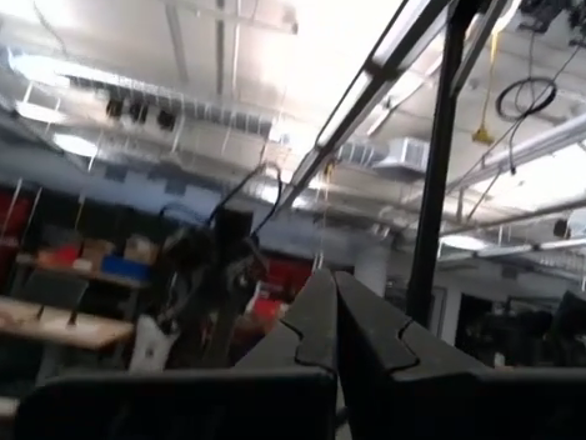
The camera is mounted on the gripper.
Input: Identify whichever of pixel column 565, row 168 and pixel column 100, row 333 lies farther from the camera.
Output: pixel column 565, row 168
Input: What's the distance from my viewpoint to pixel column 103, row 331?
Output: 2.3 metres
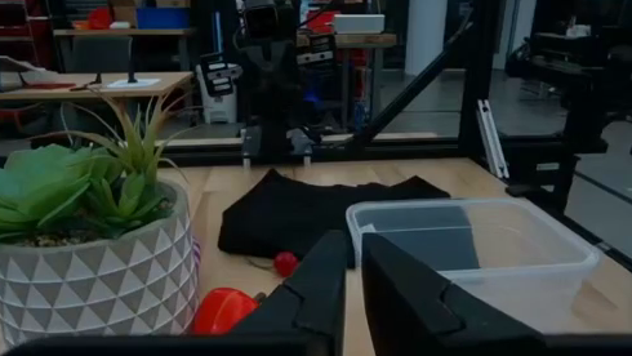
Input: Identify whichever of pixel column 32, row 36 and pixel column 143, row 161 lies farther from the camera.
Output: pixel column 32, row 36
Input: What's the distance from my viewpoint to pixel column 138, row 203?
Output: 0.3 metres
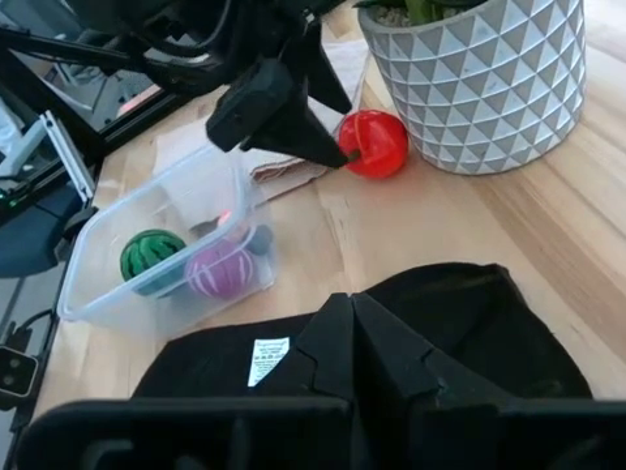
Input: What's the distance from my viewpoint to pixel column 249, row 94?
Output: 0.2 metres
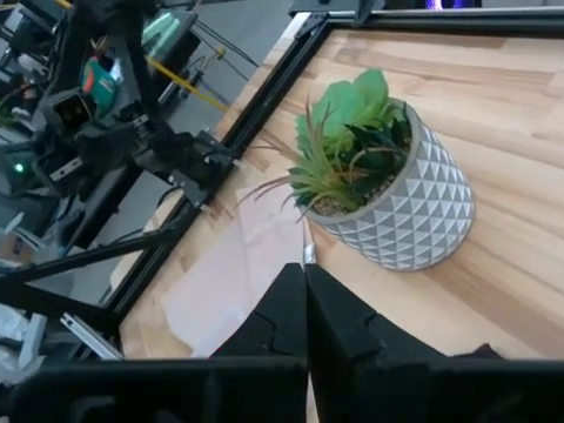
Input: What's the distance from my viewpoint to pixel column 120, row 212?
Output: 1.1 metres
